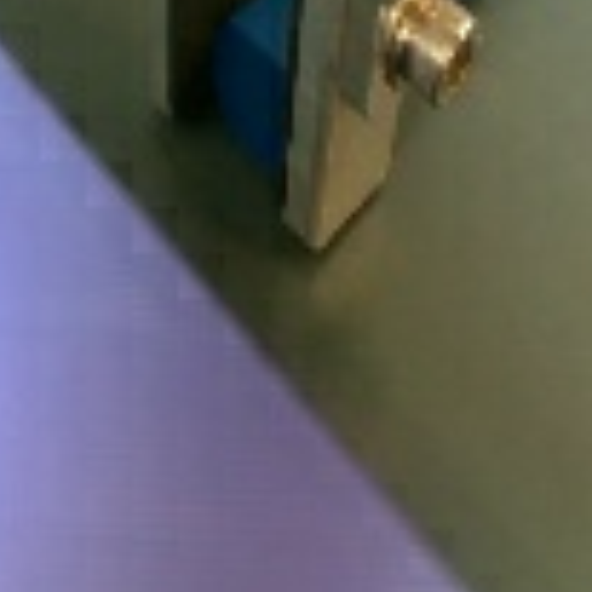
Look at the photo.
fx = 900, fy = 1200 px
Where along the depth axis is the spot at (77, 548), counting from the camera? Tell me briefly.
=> I'd estimate 64 millimetres.
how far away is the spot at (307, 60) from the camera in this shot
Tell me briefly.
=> It's roughly 129 millimetres from the lens.
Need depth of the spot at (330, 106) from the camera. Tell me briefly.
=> I'd estimate 131 millimetres.
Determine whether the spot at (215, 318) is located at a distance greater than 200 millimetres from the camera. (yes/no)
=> no
